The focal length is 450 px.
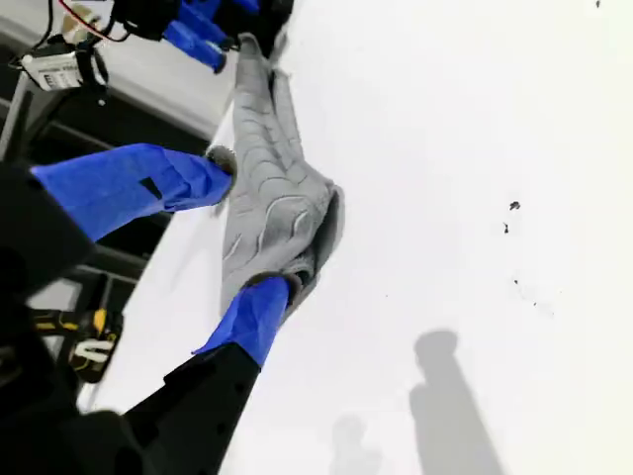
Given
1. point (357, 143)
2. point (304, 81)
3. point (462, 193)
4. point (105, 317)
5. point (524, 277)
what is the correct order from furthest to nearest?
point (105, 317) → point (304, 81) → point (357, 143) → point (462, 193) → point (524, 277)

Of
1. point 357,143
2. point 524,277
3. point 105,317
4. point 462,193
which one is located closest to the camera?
point 524,277

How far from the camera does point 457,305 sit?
0.540 feet

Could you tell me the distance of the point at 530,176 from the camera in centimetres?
15.8

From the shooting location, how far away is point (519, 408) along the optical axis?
0.429ft

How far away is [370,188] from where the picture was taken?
0.25 meters

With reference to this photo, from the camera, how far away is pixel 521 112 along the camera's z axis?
17.3 centimetres

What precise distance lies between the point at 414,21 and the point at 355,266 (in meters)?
0.15

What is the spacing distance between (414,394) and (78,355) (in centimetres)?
92.2

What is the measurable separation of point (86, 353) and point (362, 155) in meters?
0.86

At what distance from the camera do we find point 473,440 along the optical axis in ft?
0.46

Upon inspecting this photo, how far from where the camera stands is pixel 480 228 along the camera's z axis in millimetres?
169

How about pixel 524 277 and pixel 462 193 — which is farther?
pixel 462 193

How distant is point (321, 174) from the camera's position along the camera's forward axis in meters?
0.30

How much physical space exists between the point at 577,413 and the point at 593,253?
0.146ft

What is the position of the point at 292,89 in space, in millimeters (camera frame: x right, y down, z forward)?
(-27, -146, 440)

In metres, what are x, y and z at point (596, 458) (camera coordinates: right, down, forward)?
(0.068, 0.054, 0.109)

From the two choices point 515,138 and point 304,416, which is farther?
point 304,416

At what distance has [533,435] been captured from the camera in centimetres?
12.4

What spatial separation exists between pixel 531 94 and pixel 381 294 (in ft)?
0.33

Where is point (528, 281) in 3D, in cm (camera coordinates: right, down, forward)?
(6.7, 1.4, 14.4)

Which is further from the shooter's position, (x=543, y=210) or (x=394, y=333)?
(x=394, y=333)

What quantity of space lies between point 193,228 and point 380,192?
0.47 metres
